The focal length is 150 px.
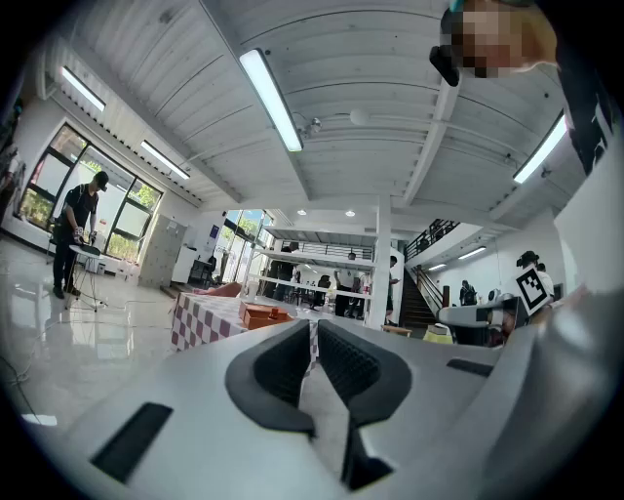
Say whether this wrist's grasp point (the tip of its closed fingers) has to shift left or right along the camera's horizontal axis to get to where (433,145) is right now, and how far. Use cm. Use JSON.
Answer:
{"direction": "right", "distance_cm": 141.9}

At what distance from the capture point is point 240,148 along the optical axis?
2.047m

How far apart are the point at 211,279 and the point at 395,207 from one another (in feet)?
19.175

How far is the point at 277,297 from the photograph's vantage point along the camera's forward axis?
2.847 m

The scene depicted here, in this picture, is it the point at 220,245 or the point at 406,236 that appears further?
the point at 406,236

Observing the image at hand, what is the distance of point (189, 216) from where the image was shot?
377.7cm

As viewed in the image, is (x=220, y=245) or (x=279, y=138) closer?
(x=279, y=138)

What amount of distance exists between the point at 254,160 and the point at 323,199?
1509 mm

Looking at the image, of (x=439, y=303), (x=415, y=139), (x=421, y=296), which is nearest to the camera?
(x=415, y=139)

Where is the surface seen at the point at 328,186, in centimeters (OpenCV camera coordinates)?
(30.6, -123.1, 271.2)

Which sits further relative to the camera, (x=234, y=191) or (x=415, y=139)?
(x=234, y=191)

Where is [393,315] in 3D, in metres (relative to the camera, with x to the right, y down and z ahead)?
(2.167, 1.778, 3.453)

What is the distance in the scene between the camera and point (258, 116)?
4.870 ft

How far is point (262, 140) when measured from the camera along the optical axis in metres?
1.861

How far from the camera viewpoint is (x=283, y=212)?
24.714ft

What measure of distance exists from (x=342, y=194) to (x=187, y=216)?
14.979ft

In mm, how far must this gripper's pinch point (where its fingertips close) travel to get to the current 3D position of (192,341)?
1000

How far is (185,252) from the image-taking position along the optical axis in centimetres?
340.2

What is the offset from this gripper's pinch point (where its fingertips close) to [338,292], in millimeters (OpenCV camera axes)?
(341, 514, 1771)

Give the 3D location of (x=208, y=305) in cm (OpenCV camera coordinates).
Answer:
(-62.3, 33.4, 74.4)

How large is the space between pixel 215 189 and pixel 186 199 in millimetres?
1260

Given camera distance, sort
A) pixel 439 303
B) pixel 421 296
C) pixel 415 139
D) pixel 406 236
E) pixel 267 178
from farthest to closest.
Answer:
pixel 406 236
pixel 421 296
pixel 439 303
pixel 267 178
pixel 415 139

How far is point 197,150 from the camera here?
204.7 cm

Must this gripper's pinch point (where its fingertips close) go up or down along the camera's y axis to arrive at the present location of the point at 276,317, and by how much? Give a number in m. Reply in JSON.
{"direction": "down", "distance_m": 0.278}

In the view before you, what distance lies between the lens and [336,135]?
64.92 inches

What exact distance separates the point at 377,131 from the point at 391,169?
0.716 meters

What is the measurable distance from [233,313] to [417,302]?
19.741 feet
